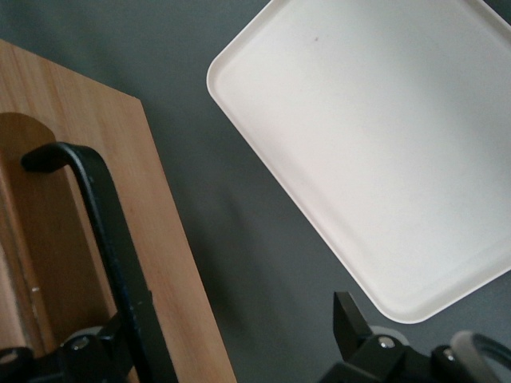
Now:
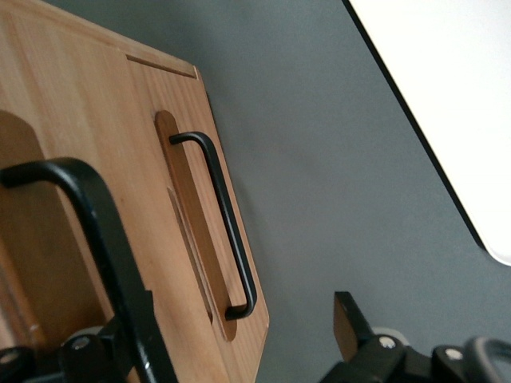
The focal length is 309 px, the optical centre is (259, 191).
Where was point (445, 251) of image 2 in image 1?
hidden
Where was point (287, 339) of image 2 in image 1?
out of view
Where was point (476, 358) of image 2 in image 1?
on the gripper
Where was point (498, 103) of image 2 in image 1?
[353, 168]
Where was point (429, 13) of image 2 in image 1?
[280, 104]
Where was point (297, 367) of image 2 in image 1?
out of view
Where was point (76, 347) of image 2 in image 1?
on the gripper
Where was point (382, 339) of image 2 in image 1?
on the gripper
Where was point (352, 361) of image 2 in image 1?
on the gripper
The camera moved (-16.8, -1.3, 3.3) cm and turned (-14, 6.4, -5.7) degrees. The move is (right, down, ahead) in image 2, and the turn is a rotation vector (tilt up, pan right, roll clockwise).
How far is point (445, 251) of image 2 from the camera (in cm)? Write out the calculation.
In image 1: hidden, so can't triangulate
Depth by eye ~ 35.2 cm
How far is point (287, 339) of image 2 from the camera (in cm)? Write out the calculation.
In image 1: out of view, so can't triangulate
Depth by eye ~ 42.4 cm
